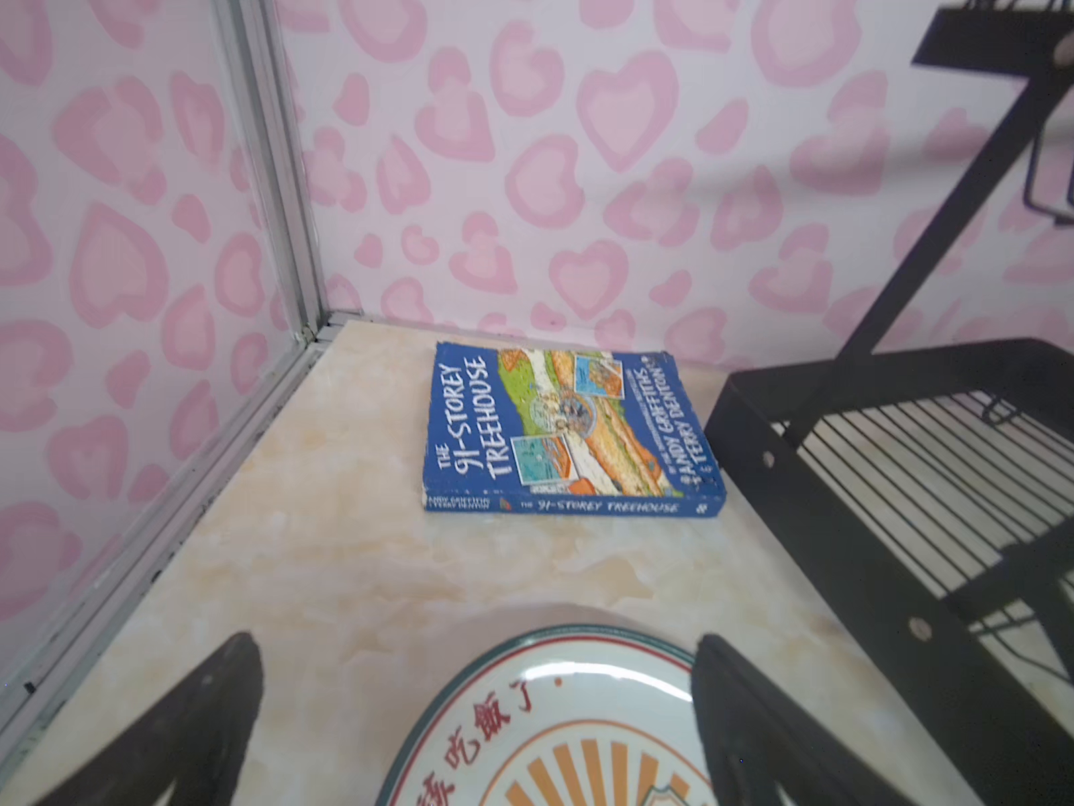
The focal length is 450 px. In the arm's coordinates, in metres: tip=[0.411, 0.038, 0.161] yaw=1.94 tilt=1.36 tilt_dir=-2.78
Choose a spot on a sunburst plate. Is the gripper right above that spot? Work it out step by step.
Sunburst plate: at (576, 712)
Where the gripper would land: below the picture
Error right in the picture ≈ 0.058 m
Error up in the picture ≈ 0.038 m
Picture right, in the arm's axes = (cos(yaw), sin(yaw)) = (cos(1.94), sin(1.94)) = (-0.361, 0.933)
Picture up, in the arm's axes = (-sin(yaw), cos(yaw)) = (-0.933, -0.361)
Move = error right × picture right + error up × picture up = 0.058 × (-0.361, 0.933) + 0.038 × (-0.933, -0.361) = (-0.056, 0.040) m
New position = tip + move = (0.411, 0.038) + (-0.056, 0.040) = (0.355, 0.078) m
Distance to move = √((-0.056)² + 0.040²) = 0.069 m
Lined up (within 0.02 m)? 0.069 ≥ 0.02, so no
